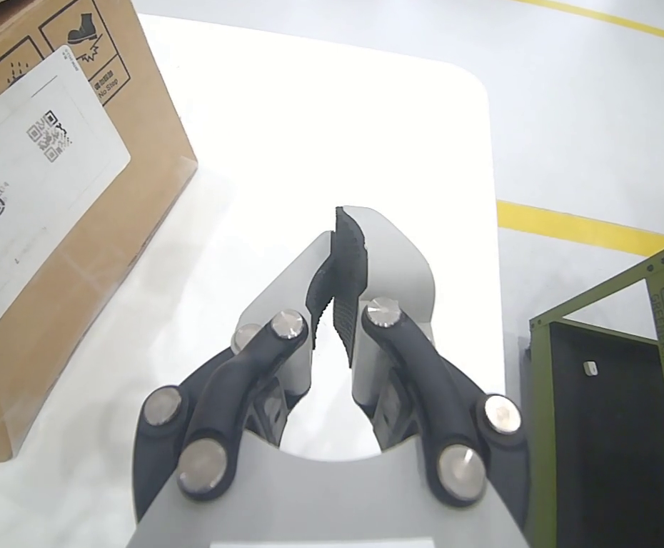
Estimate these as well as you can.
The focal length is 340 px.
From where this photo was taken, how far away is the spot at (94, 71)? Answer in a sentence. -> Relative to the camera, the spot at (94, 71) sits at a depth of 16.3 cm.
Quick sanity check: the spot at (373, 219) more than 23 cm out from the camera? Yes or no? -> no
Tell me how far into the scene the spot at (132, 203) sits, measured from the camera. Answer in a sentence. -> The distance from the camera to the spot at (132, 203) comes out to 22.9 cm.
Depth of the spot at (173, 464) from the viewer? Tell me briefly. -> The spot at (173, 464) sits 6.6 cm from the camera.
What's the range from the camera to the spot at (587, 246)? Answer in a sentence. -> The camera is separated from the spot at (587, 246) by 98.6 cm.
